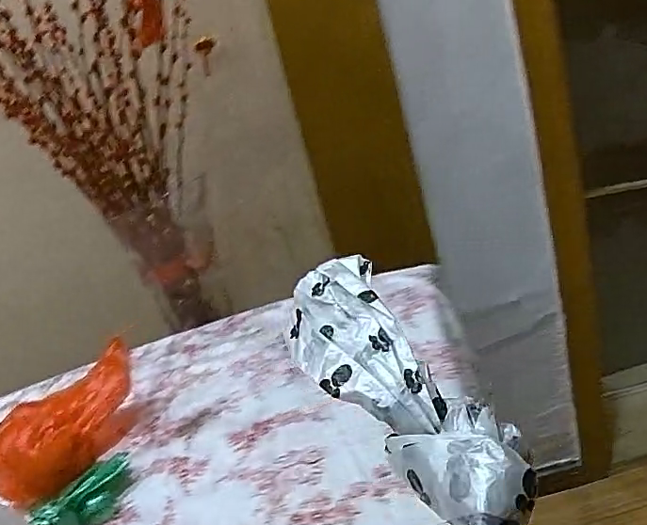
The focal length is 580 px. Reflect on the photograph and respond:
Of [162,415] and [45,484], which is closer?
[45,484]

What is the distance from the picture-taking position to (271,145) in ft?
3.020

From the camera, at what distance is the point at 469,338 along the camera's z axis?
1021 millimetres

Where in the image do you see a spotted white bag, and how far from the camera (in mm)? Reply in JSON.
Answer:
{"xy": [387, 361], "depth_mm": 149}

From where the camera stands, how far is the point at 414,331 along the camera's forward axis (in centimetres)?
44.6

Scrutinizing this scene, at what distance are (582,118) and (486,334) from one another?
1.756 feet

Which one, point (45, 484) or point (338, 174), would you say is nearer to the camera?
point (45, 484)

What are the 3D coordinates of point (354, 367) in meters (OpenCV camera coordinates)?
(0.008, 0.028, 0.154)

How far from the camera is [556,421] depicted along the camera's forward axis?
1.076 m

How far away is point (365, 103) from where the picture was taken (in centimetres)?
88.1

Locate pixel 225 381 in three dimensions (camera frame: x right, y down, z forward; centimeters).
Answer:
(-8.3, 9.4, 47.2)

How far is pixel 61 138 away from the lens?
584mm

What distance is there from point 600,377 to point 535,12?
69.9 cm

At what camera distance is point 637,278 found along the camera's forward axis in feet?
4.140

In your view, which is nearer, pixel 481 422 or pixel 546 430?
pixel 481 422

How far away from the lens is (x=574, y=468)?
3.656ft

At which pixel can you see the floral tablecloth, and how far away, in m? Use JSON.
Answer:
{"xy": [302, 484], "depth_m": 0.317}

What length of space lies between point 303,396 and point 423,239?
58.7 centimetres

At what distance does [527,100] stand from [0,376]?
1144mm
